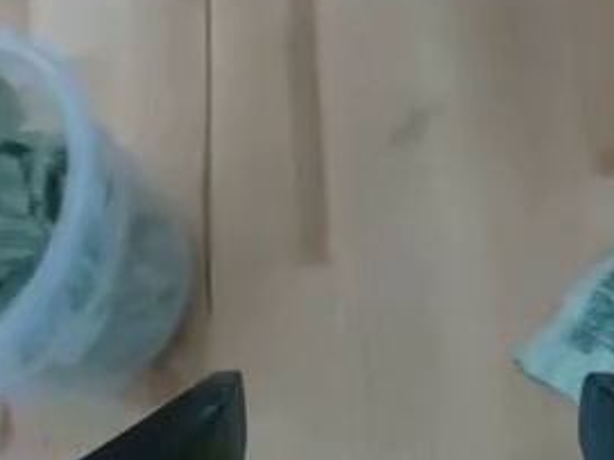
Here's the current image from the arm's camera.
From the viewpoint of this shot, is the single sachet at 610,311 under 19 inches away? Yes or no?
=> yes
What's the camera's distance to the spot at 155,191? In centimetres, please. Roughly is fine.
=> 28 centimetres
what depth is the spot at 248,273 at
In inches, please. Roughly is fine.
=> 10 inches
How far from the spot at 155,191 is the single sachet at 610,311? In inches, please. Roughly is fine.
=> 7 inches
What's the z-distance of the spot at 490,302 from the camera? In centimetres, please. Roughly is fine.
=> 22 centimetres
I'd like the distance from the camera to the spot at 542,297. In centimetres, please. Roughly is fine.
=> 22 centimetres
